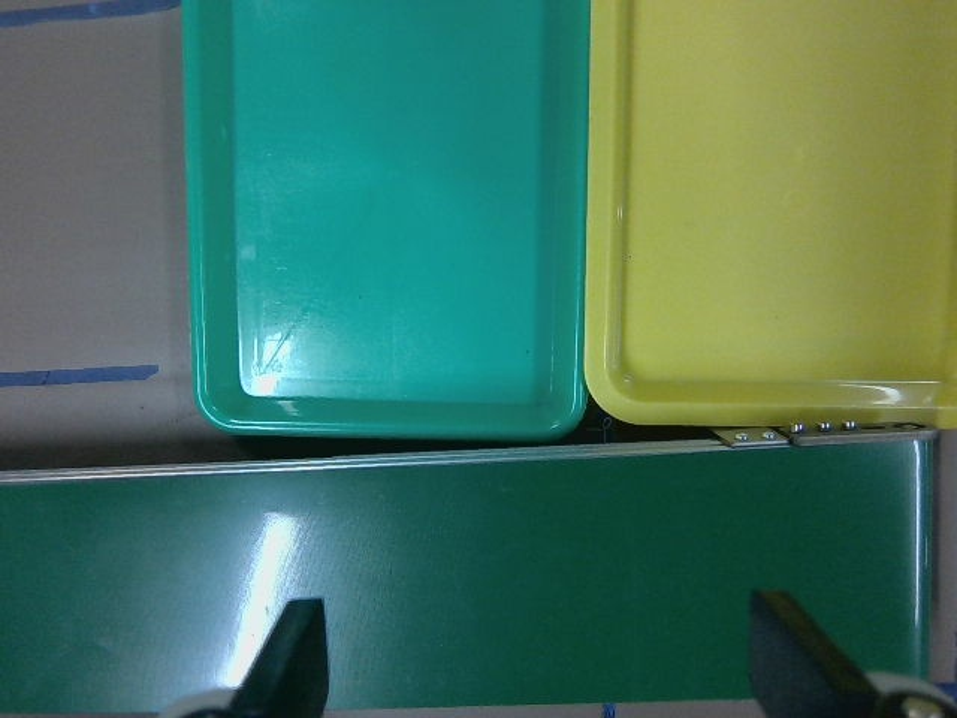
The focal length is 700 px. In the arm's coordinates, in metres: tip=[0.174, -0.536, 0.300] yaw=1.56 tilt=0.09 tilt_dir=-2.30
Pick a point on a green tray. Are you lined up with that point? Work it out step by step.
Green tray: at (386, 150)
Where the gripper would land: (531, 426)
Offset right in the picture ≈ -0.089 m
Offset up in the picture ≈ 0.178 m
Picture right, in the arm's axes = (cos(yaw), sin(yaw)) = (cos(1.56), sin(1.56)) = (0.011, 1.000)
Picture up, in the arm's axes = (-sin(yaw), cos(yaw)) = (-1.000, 0.011)
Move = offset right · picture right + offset up · picture up = -0.089 · (0.011, 1.000) + 0.178 · (-1.000, 0.011) = (-0.179, -0.087) m
Goal = tip + move = (0.174, -0.536) + (-0.179, -0.087) = (-0.005, -0.623) m
Distance to move = √((-0.179)² + (-0.087)²) = 0.199 m
Lined up (within 0.02 m)? 0.199 ≥ 0.02, so no
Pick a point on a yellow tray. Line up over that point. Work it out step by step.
Yellow tray: at (772, 216)
Where the gripper would land: (531, 426)
Offset right in the picture ≈ 0.154 m
Offset up in the picture ≈ 0.129 m
Picture right, in the arm's axes = (cos(yaw), sin(yaw)) = (cos(1.56), sin(1.56)) = (0.011, 1.000)
Picture up, in the arm's axes = (-sin(yaw), cos(yaw)) = (-1.000, 0.011)
Move = offset right · picture right + offset up · picture up = 0.154 · (0.011, 1.000) + 0.129 · (-1.000, 0.011) = (-0.127, 0.155) m
Goal = tip + move = (0.174, -0.536) + (-0.127, 0.155) = (0.047, -0.381) m
Distance to move = √((-0.127)² + 0.155²) = 0.200 m
Lined up before the move (within 0.02 m)? 0.200 ≥ 0.02, so no
